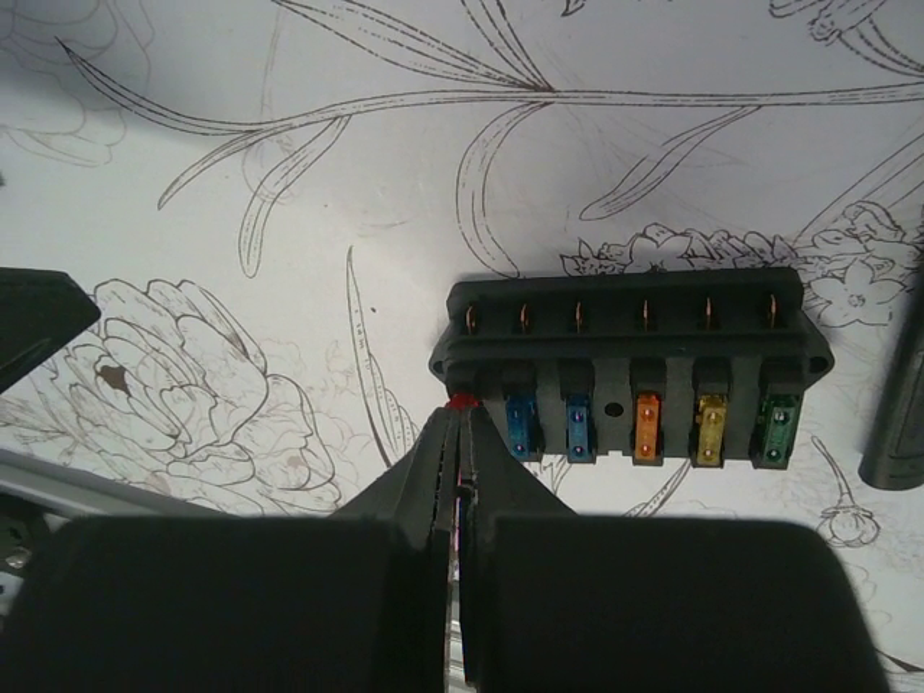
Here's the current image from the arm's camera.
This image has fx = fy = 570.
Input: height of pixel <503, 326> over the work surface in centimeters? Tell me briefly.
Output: Relative to the work surface, the height of pixel <503, 326> is 1.5 cm.
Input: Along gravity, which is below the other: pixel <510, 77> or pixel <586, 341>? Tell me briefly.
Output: The one that's lower is pixel <510, 77>.
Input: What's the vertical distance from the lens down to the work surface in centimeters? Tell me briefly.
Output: The camera is 14.6 cm above the work surface.
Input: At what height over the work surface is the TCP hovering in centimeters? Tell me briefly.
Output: The tool tip's height over the work surface is 3.9 cm.
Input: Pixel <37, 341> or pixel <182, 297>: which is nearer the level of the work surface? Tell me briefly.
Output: The one that's lower is pixel <182, 297>.
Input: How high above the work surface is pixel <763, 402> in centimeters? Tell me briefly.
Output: Relative to the work surface, the height of pixel <763, 402> is 2.9 cm.
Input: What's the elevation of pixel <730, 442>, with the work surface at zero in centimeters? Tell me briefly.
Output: Relative to the work surface, the height of pixel <730, 442> is 2.8 cm.
